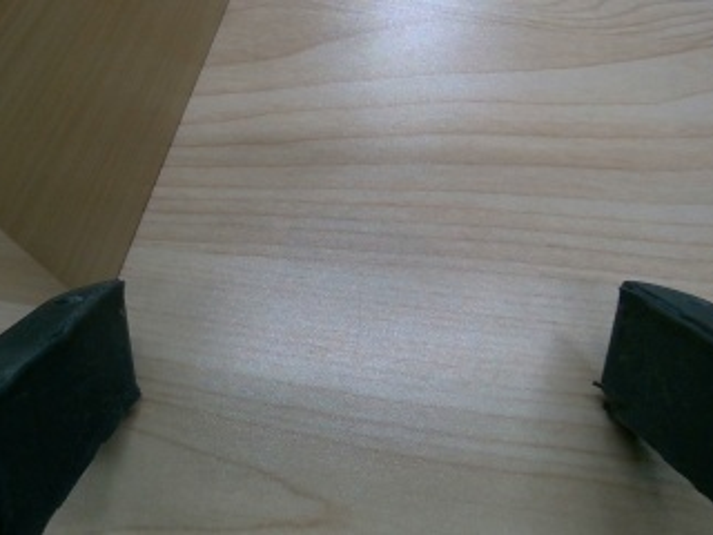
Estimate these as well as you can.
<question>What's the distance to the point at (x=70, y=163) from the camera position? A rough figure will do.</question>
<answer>0.09 metres</answer>
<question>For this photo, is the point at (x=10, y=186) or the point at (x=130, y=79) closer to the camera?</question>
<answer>the point at (x=10, y=186)</answer>
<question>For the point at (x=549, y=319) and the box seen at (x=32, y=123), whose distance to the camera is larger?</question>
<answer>the point at (x=549, y=319)</answer>
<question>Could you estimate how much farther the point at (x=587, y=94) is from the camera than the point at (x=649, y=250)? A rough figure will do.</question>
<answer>0.02 metres</answer>
